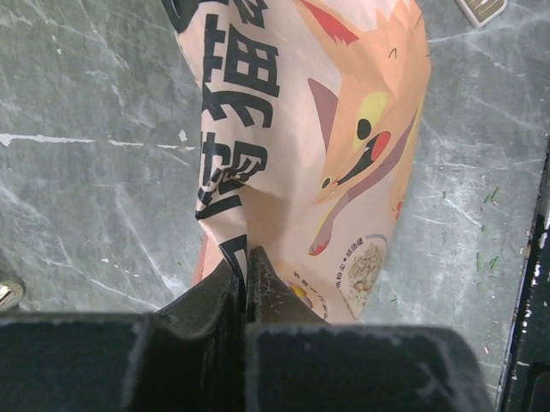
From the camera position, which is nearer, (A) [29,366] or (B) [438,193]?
(A) [29,366]

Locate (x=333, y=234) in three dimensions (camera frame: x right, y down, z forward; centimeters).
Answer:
(2.8, 1.4, 17.9)

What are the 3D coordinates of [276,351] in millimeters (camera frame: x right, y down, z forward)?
(0, 13, 33)

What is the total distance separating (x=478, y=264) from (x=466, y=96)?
0.388 ft

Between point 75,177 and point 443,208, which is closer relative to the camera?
point 443,208

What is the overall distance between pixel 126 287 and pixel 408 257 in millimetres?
233

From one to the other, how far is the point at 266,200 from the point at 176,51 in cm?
19.6

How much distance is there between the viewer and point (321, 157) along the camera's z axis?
0.444 feet

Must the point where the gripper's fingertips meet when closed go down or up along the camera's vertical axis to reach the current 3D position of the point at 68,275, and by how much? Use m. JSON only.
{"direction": "down", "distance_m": 0.044}

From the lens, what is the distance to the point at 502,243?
10.35 inches

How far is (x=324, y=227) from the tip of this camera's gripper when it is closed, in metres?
0.040

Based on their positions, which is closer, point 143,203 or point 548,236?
point 548,236

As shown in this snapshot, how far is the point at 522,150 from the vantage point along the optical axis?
0.823 ft

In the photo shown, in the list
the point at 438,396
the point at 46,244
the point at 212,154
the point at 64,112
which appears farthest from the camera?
the point at 46,244

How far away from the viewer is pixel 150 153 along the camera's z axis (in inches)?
11.50

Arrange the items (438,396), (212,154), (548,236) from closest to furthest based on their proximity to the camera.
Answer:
(438,396)
(212,154)
(548,236)

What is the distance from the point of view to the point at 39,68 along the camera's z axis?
0.966 ft

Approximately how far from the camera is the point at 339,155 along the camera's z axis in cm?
14.1

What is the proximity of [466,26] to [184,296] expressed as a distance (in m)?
0.253

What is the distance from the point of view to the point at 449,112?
0.254 metres

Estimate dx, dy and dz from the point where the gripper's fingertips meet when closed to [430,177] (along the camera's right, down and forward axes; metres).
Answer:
(0.119, -0.039, 0.114)

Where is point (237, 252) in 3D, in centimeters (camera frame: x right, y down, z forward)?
(-1.3, 1.6, 12.5)

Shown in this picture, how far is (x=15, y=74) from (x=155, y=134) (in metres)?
0.132

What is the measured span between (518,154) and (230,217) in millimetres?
224

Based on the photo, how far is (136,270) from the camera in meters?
0.312

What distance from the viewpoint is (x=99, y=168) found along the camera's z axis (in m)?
0.301

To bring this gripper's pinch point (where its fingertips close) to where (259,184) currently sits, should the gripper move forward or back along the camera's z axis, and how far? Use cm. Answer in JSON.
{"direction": "back", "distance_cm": 2.3}
